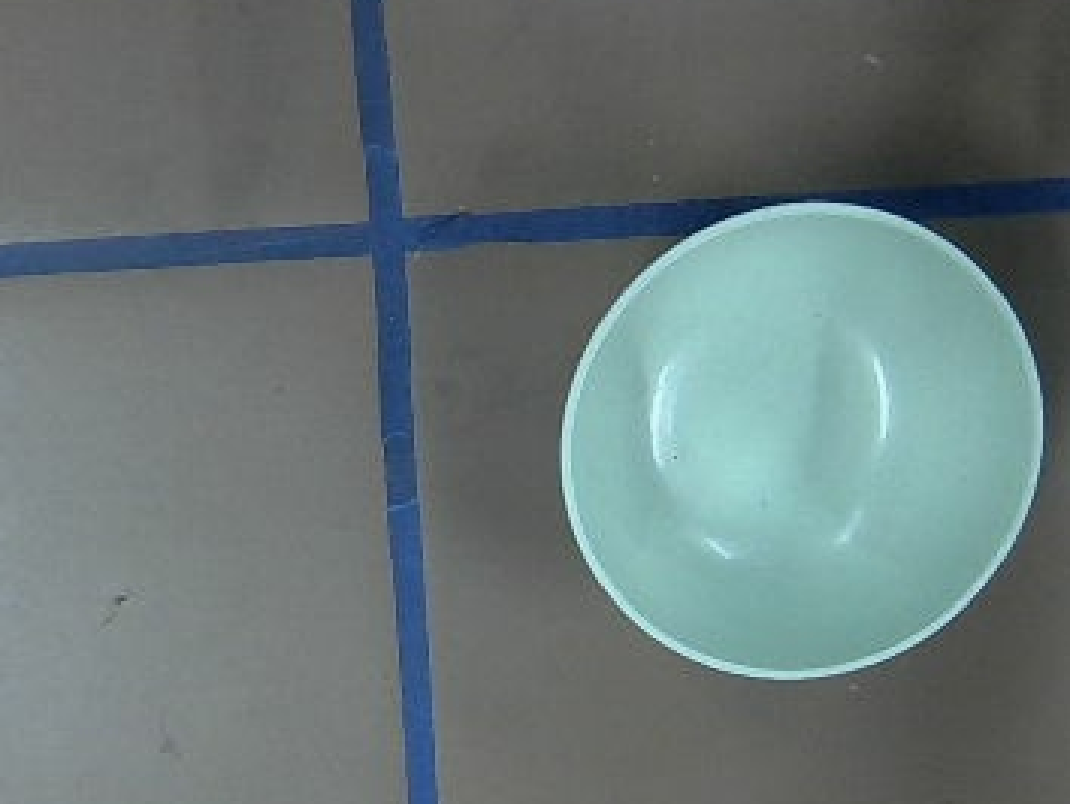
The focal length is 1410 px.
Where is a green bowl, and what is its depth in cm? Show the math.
Position in the image: (805, 427)
Opposite edges: (802, 204), (802, 678)
Span in the image = 678 − 204 = 474 px
Actual span ≈ 13.4 cm
Depth = focal length × actual span / span in the image = 1410 × 13.4 / 474 = 39.9 cm
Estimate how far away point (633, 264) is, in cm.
43.4
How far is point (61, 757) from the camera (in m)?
0.466
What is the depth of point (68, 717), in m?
0.463
